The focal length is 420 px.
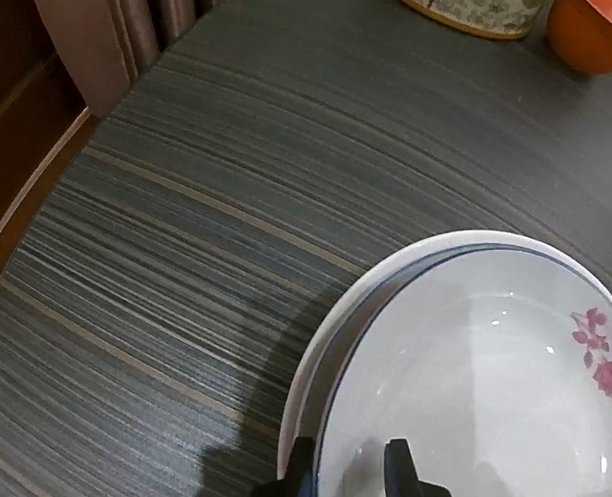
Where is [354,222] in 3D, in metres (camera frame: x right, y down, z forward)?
(0.022, -0.012, 0.190)

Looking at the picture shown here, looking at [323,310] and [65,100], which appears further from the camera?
[65,100]

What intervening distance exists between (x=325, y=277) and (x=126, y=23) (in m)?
0.590

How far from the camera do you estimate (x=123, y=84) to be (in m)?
0.658

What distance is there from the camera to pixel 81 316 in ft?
0.531

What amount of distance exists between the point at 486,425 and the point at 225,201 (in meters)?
0.147

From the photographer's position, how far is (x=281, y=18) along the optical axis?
23.9 cm

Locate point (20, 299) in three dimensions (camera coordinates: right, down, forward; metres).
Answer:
(-0.135, 0.016, 0.161)

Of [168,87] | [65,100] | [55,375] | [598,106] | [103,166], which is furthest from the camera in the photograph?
[65,100]

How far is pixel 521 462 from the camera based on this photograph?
5.38 inches

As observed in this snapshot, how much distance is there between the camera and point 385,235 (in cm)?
19.0

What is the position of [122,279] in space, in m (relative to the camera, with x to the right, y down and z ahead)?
(-0.081, 0.010, 0.170)

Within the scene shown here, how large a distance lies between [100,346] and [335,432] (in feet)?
0.360

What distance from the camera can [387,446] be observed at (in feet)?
0.346

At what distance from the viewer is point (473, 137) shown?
220mm

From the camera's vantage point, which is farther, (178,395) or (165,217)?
(165,217)

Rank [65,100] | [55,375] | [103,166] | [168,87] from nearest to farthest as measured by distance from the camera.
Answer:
1. [55,375]
2. [103,166]
3. [168,87]
4. [65,100]

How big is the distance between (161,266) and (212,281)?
0.024 meters

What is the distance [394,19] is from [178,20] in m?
0.514

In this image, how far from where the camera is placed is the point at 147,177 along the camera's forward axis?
0.188 m

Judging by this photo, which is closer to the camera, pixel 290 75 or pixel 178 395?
pixel 178 395

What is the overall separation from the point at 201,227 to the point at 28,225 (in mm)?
93

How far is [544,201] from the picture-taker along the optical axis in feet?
0.692
